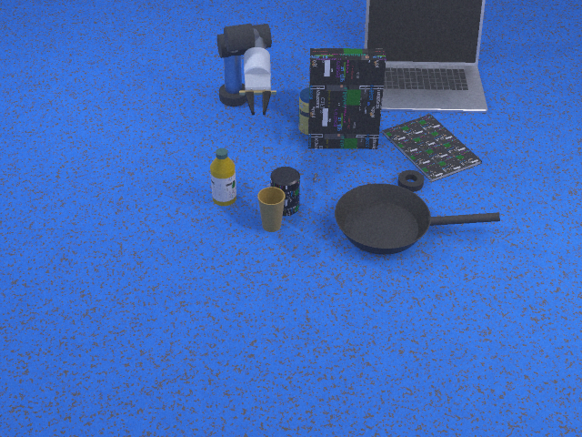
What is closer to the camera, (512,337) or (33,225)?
(512,337)

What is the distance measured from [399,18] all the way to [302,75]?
0.341 metres

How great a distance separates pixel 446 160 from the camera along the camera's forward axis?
2423 millimetres

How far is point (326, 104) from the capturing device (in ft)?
7.780

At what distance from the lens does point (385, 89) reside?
8.751 feet

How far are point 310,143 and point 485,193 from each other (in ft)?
1.620

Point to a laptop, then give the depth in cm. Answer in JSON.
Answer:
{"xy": [428, 54], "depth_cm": 275.2}

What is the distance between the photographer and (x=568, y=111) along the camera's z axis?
8.572 feet

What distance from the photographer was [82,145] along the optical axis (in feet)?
8.138

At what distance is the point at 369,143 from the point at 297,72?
0.429m

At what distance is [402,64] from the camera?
9.085ft

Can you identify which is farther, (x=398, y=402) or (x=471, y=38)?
(x=471, y=38)

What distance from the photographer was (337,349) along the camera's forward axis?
195.8 cm

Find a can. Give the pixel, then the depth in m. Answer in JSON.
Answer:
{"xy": [288, 187], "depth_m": 2.202}

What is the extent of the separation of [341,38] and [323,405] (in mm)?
1437

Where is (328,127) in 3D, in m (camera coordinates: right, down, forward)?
(0.103, -0.249, 2.423)

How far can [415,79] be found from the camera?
2706 millimetres

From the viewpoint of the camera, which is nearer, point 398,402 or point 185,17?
point 398,402

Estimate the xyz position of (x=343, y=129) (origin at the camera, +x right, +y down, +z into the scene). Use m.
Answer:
(0.143, -0.243, 2.429)
